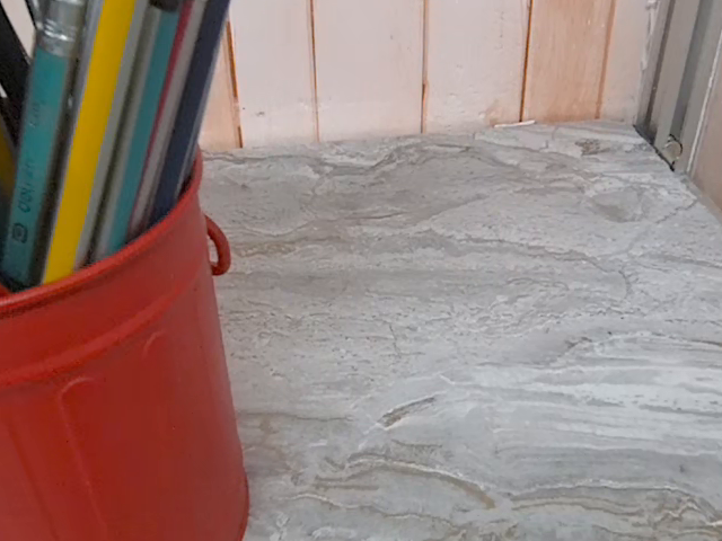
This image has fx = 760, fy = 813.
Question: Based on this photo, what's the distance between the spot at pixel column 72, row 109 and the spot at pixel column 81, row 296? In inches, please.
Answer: 1.4 inches.

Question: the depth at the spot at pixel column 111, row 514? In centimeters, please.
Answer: 18.7 centimeters.

